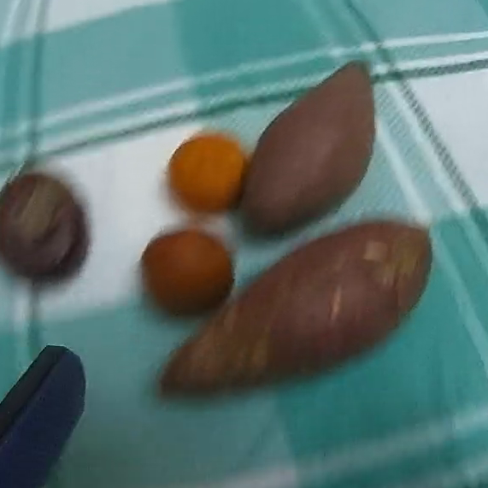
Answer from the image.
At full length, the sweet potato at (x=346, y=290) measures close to 9 cm.
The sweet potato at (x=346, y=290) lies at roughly 14 cm from the camera.
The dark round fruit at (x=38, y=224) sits 17 cm from the camera.
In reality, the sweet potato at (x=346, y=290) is 3 cm wide.
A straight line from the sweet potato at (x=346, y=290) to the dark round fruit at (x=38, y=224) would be 11 cm long.
